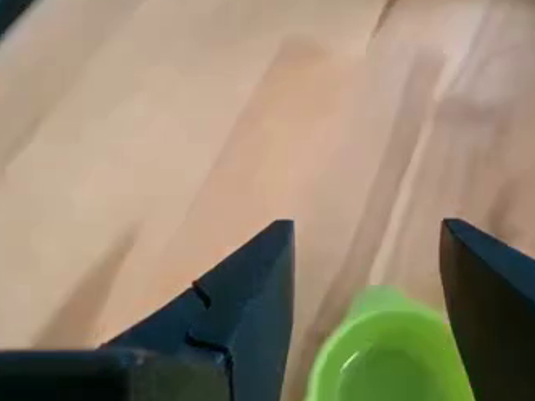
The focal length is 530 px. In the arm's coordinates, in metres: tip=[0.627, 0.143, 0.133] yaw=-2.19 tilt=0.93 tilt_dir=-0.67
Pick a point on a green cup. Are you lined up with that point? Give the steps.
Green cup: pixel (382, 374)
Where the gripper would land if it went straight down: (334, 354)
Gap right in the image ≈ 0.021 m
Gap up in the image ≈ -0.005 m
Image right, in the arm's axes = (cos(yaw), sin(yaw)) = (cos(-2.19), sin(-2.19)) = (-0.580, -0.814)
Image up, in the arm's axes = (-sin(yaw), cos(yaw)) = (0.814, -0.580)
Move = gap right × image right + gap up × image up = 0.021 × (-0.580, -0.814) + (-0.005) × (0.814, -0.580) = (-0.016, -0.014) m
New position = tip + move = (0.627, 0.143) + (-0.016, -0.014) = (0.611, 0.129) m
Length of the move = √((-0.016)² + (-0.014)²) = 0.021 m
Lined up (within 0.02 m)? 0.021 ≥ 0.02, so no
